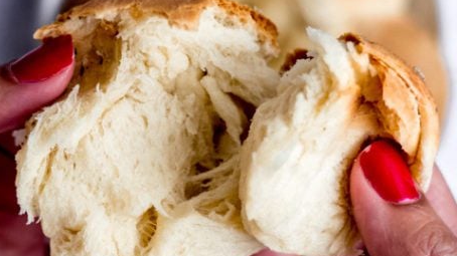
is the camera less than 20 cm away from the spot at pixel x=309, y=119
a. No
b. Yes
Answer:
a
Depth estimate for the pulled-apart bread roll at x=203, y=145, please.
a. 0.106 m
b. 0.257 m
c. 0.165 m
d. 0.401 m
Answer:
d
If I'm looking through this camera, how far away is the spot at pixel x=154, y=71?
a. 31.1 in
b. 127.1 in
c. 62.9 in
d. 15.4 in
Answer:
d
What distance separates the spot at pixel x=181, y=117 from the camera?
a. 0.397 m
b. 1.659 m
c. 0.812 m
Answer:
a
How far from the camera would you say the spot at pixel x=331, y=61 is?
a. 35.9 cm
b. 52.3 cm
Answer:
a
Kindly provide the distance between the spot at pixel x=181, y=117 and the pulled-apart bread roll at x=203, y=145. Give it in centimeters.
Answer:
1.0 cm
